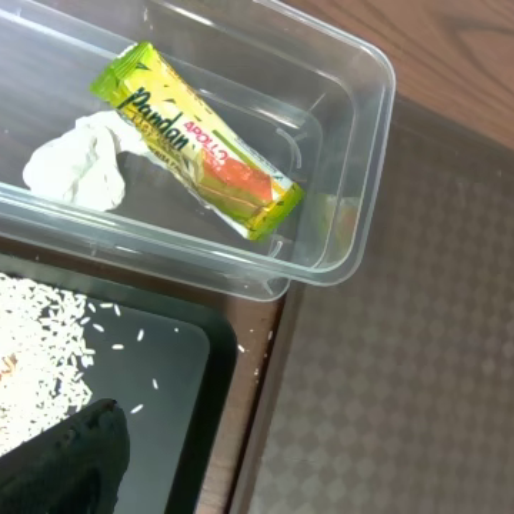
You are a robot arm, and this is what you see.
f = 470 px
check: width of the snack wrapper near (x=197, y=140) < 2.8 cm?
No
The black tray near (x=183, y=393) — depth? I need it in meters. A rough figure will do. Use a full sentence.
From where the picture was taken, the black tray near (x=183, y=393) is about 0.28 m away.
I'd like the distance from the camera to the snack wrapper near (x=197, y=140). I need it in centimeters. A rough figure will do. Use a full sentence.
The distance between the lens and the snack wrapper near (x=197, y=140) is 29 cm.
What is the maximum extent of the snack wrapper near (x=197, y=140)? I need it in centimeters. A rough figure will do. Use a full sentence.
The span of the snack wrapper near (x=197, y=140) along its longest direction is 14 cm.
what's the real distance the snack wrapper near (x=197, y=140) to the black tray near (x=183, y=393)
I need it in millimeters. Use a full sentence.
The segment joining the snack wrapper near (x=197, y=140) and the black tray near (x=183, y=393) has a length of 157 mm.
